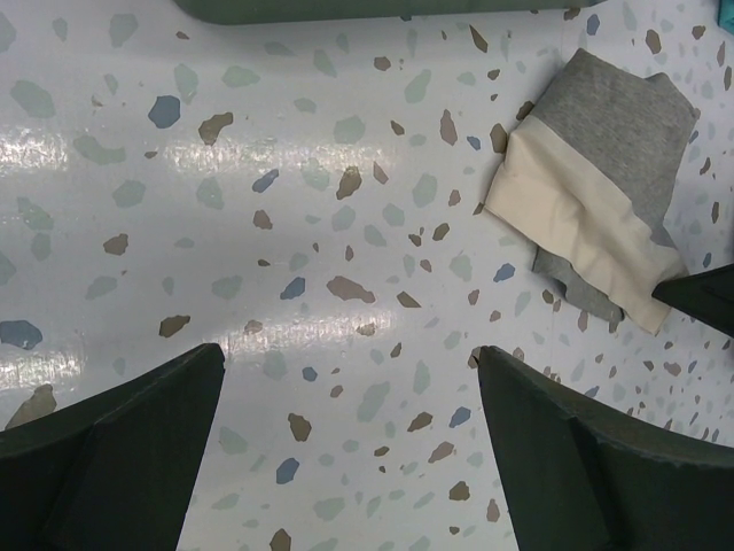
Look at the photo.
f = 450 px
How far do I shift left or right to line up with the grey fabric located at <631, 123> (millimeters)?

167 millimeters to the right.

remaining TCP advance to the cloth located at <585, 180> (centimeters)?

15.4 centimeters.

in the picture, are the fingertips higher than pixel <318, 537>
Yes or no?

Yes.

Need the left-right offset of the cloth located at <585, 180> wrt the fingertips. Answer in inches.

5.7 inches to the right.

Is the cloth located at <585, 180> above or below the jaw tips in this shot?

Above.

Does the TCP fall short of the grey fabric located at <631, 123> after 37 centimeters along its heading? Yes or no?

No.

